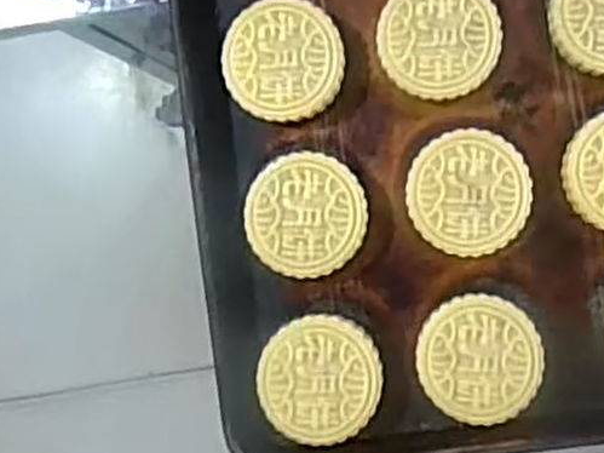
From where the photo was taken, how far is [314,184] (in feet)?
1.67

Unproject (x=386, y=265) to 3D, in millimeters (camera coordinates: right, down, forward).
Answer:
(51, 23, 528)

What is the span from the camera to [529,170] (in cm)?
50.1

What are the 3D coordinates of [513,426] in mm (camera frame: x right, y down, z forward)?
(123, 115, 509)

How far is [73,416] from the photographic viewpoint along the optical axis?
4.229 feet

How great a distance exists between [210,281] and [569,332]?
0.21 metres

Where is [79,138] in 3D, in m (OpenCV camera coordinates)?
(-0.317, -0.127, 1.290)

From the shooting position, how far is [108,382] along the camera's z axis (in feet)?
4.21

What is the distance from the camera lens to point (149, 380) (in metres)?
1.27

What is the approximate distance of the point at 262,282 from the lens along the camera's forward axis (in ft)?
1.75

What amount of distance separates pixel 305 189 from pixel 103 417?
0.87 m

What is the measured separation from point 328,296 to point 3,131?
0.91m

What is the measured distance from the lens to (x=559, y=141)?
51.1 centimetres

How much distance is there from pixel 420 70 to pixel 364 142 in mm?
58

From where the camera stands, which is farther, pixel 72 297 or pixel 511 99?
pixel 72 297

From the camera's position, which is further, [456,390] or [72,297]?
[72,297]

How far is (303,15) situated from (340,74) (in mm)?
41

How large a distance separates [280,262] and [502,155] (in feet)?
0.46

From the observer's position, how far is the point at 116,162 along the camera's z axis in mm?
1271

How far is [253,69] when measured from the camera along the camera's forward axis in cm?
51.3
